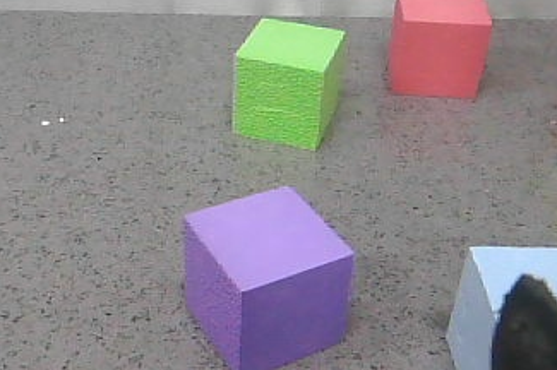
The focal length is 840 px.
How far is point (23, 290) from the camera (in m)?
0.448
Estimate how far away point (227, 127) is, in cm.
58.3
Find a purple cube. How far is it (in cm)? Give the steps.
Location: (269, 269)
Edge pixels: (240, 200), (300, 356)
Size in the image = √((300 − 240)² + (356 − 200)²) = 167 px
Real size ≈ 8.2 cm
Depth = focal length × real size ÷ size in the image = 840 × 8.2 ÷ 167 = 41.2 cm
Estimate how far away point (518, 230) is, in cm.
49.9
